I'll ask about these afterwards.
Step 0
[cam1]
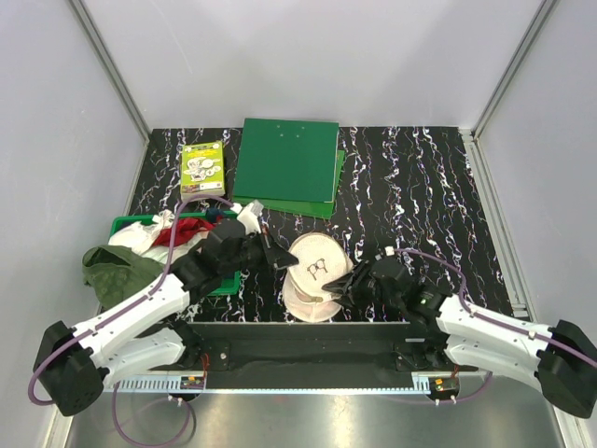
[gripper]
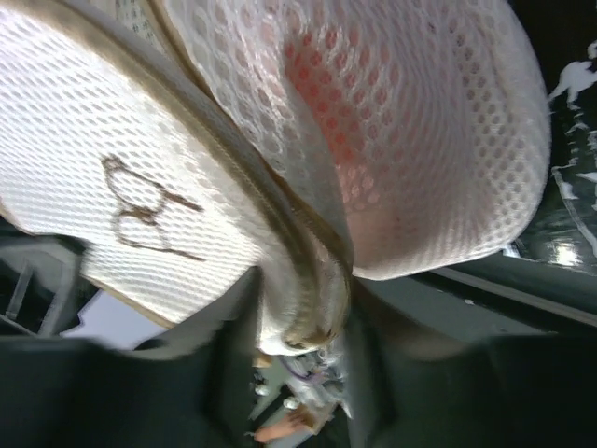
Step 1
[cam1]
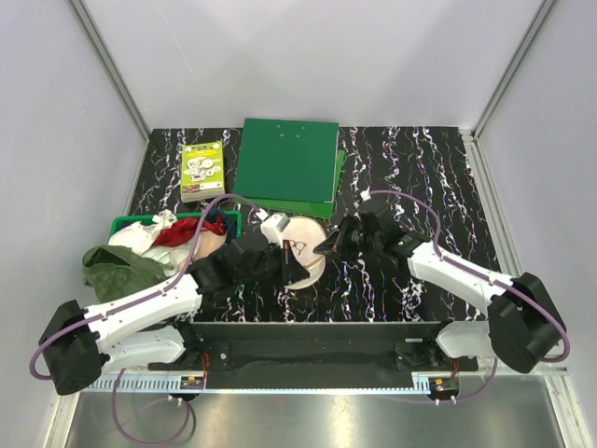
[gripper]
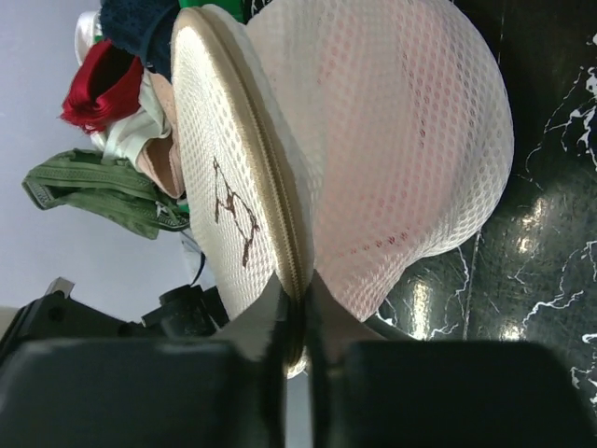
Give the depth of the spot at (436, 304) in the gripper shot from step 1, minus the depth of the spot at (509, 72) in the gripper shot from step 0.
15.9 centimetres
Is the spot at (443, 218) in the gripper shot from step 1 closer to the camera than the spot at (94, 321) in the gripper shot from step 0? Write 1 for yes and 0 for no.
1
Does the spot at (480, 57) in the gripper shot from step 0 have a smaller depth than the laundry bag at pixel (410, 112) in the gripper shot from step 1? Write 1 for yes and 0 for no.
1
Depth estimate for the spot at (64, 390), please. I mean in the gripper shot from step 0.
3.3 centimetres
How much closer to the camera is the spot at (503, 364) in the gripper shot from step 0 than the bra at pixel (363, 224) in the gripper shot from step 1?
11.9 centimetres
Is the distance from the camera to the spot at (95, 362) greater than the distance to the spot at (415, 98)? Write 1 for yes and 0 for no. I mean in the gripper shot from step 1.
0
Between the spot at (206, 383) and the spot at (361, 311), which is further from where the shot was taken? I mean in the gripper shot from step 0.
The spot at (361, 311)
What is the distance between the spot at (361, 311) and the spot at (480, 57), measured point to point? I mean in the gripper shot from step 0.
8.4 centimetres
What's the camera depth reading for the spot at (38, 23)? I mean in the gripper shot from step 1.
53.4 centimetres
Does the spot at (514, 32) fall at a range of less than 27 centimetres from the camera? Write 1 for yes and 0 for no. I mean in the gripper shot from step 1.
1
